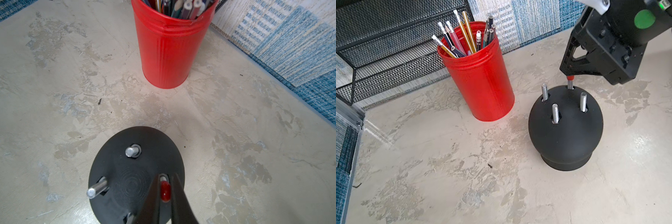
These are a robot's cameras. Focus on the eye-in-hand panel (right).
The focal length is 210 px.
Before the grasp: does the black dome located at column 564, row 133 fit within a 60 millimeters grip aperture? Reply YES or NO.
=> NO.
Pick the farther one: the red sleeve located at column 569, row 78 or the red cup located at column 480, row 82.
=> The red cup is further away.
